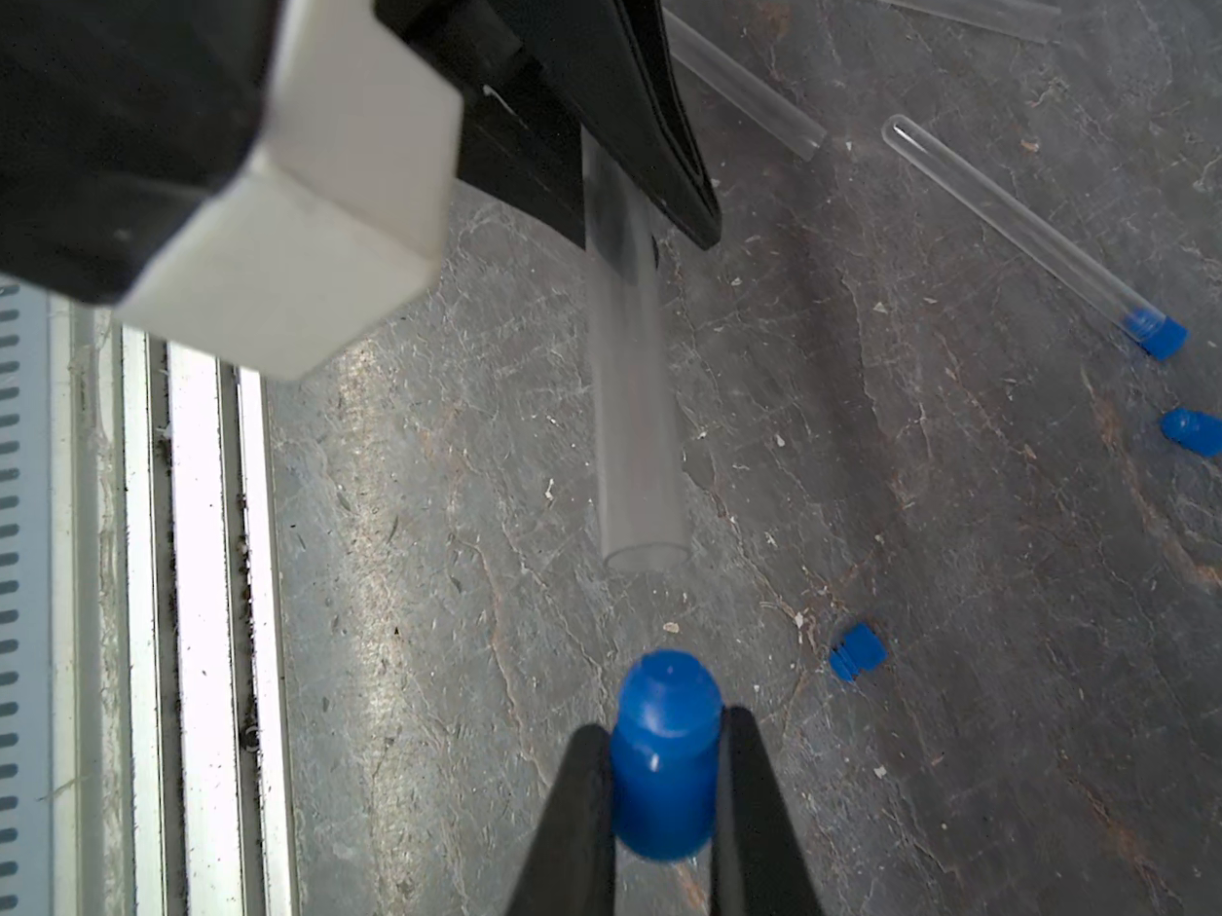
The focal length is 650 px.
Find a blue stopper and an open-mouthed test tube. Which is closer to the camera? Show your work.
Blue stopper: at (662, 750), depth ≈ 8.7 cm
Open-mouthed test tube: at (753, 96), depth ≈ 32.1 cm
Depths: 8.7 < 32.1
Closer: blue stopper
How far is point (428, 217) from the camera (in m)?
0.07
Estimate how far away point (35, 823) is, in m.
0.25
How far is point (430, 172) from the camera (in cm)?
7.2
